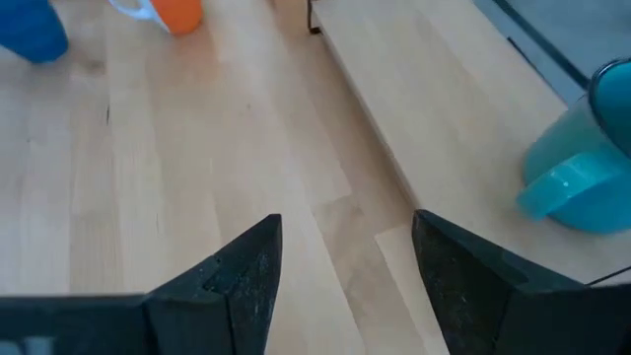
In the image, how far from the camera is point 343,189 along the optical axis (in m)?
0.337

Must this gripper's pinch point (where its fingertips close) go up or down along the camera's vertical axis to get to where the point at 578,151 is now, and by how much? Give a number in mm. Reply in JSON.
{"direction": "up", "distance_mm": 38}

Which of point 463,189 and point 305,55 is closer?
point 463,189

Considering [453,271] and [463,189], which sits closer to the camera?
[453,271]

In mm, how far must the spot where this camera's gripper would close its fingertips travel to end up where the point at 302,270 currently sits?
202

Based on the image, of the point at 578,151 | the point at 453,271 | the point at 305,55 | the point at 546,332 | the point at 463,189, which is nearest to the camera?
the point at 546,332

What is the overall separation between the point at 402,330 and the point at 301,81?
30.3 centimetres

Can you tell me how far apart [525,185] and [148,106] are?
41.9cm

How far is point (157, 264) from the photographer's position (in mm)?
301

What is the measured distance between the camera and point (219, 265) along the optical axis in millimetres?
69

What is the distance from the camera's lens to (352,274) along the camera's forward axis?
29.7cm

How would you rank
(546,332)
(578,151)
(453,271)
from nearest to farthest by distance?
(546,332) → (453,271) → (578,151)

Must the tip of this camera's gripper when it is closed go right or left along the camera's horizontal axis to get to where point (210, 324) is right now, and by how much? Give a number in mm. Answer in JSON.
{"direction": "left", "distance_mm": 27}

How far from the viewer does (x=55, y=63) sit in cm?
42.3

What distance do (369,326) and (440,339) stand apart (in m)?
0.061

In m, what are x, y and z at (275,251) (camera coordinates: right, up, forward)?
(-0.011, -0.021, 0.093)

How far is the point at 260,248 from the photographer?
0.078m

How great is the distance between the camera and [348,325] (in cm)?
27.7

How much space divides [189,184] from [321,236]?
5.92 inches

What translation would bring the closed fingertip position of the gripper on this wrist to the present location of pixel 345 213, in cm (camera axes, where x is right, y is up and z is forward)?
(2.0, -1.7, 21.6)

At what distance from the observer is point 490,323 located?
0.217ft

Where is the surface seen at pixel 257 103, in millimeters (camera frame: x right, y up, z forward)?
(-70, 92, 392)

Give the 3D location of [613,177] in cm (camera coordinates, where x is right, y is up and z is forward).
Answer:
(19.4, 0.1, 20.6)

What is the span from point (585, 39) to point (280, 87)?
6.554ft

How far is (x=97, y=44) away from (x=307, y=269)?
1.391 feet

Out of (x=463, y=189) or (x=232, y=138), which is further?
(x=232, y=138)

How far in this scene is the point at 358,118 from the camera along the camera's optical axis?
38.0 cm
